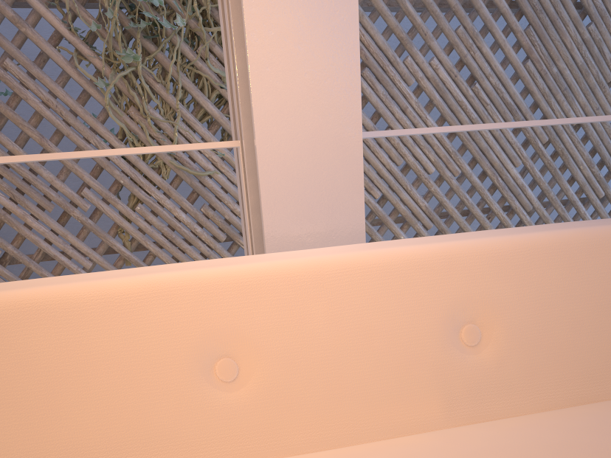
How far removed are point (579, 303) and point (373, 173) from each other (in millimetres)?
2158

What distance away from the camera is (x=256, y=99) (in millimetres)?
894

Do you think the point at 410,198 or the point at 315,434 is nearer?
the point at 315,434

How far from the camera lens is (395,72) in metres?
2.76

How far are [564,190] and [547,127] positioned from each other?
30 centimetres

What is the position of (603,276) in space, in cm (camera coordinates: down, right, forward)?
(4, 28, 60)

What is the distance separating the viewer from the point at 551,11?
3.03m

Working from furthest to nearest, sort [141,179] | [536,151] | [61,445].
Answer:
1. [536,151]
2. [141,179]
3. [61,445]

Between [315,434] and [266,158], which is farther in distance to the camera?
[266,158]

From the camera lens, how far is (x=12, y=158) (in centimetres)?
90

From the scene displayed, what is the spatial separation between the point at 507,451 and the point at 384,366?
13 cm

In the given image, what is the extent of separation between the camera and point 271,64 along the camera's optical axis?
2.95 feet

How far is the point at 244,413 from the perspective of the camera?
18.9 inches

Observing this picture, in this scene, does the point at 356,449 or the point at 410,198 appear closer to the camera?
the point at 356,449

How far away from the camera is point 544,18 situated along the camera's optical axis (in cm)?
301

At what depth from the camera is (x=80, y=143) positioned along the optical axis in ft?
7.55

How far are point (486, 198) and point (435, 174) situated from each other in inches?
52.4

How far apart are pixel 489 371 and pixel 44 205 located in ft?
6.63

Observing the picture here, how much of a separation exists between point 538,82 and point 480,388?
8.91 ft

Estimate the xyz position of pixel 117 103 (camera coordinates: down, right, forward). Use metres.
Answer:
(-0.40, -0.64, 2.37)

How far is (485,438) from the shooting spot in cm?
46

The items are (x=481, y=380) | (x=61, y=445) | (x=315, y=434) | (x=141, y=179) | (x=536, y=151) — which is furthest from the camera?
(x=536, y=151)

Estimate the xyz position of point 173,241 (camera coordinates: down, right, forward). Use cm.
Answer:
(5, -50, 242)
